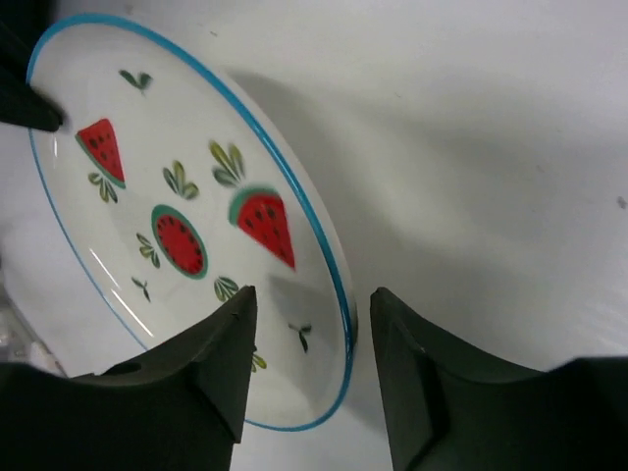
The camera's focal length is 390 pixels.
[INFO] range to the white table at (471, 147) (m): 0.143
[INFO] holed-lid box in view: no
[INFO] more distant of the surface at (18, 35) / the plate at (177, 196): surface at (18, 35)
